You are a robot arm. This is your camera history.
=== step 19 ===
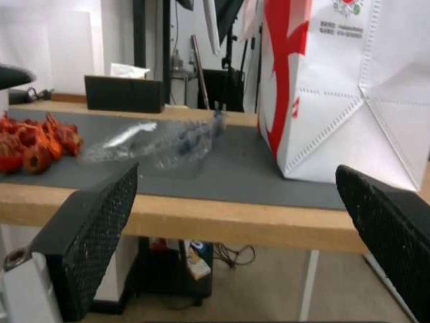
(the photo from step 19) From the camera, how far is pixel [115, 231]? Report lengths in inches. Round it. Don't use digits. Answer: four inches
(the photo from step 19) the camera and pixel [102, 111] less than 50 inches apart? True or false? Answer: true
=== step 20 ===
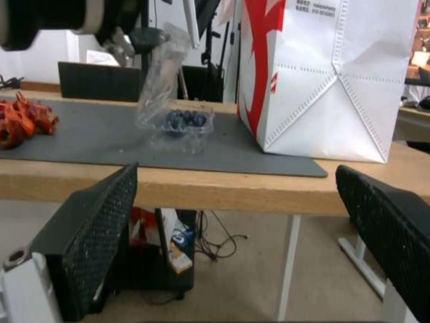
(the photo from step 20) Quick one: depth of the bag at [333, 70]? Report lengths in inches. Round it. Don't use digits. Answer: thirteen inches
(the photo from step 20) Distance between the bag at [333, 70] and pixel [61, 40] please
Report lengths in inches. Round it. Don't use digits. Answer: thirty-two inches
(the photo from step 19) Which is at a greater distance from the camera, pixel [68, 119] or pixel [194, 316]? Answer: pixel [194, 316]
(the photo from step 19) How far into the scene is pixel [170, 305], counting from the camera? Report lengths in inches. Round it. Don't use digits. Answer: forty-five inches
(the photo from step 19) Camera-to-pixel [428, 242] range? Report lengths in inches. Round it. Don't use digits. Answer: three inches
